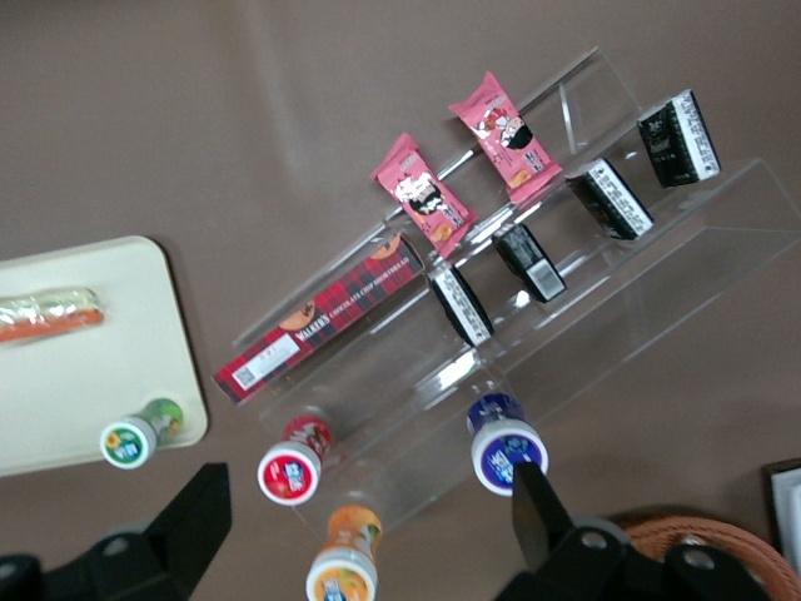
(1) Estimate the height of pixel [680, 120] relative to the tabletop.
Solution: 14.5 centimetres
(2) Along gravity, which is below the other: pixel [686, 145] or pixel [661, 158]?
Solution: pixel [661, 158]
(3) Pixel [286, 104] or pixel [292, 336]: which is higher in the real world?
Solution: pixel [292, 336]
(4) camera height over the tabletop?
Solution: 56.8 centimetres
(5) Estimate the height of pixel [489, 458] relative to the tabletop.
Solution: 23.0 centimetres
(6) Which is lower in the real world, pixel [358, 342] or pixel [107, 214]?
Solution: pixel [107, 214]
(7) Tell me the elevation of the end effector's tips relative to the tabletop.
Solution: 42.4 centimetres
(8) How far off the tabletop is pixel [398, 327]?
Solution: 2.0 centimetres
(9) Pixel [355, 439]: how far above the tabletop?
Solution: 2.7 centimetres
